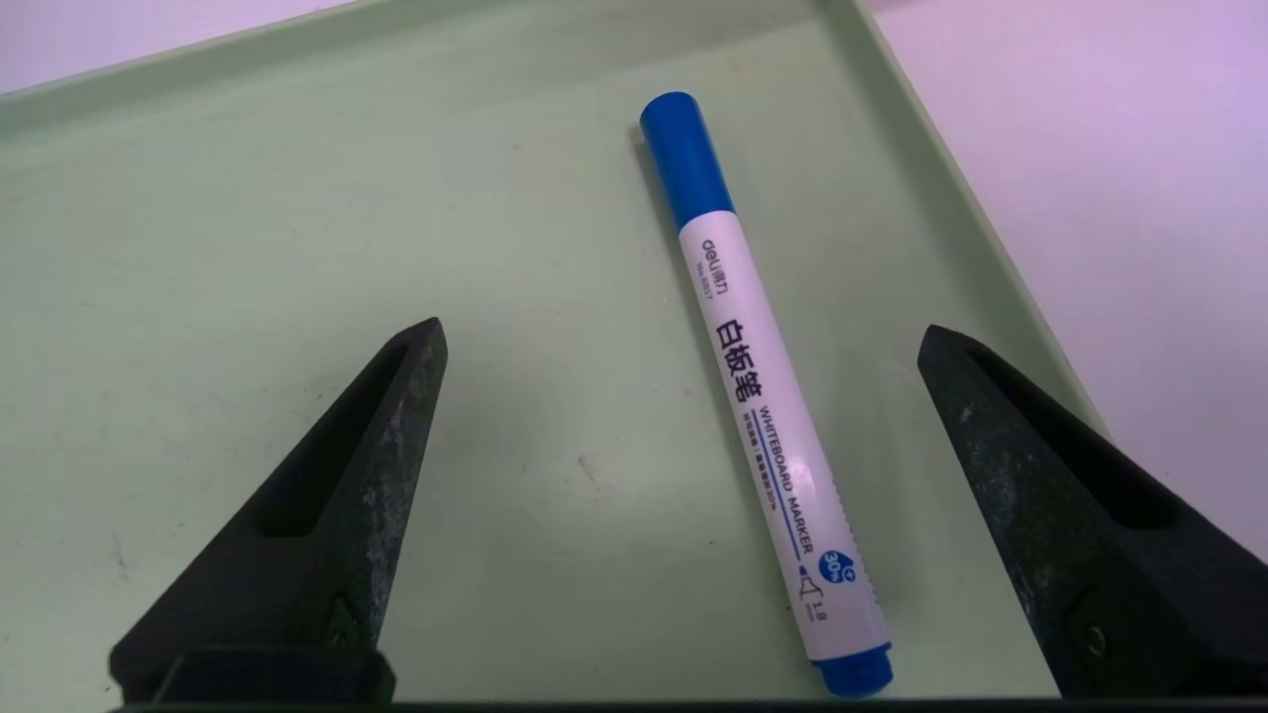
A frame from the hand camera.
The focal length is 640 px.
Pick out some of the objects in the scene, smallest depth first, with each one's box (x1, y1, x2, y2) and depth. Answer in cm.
- blue white whiteboard marker: [640, 92, 893, 697], 12.0 cm
- light green tray: [0, 0, 1091, 710], 18.1 cm

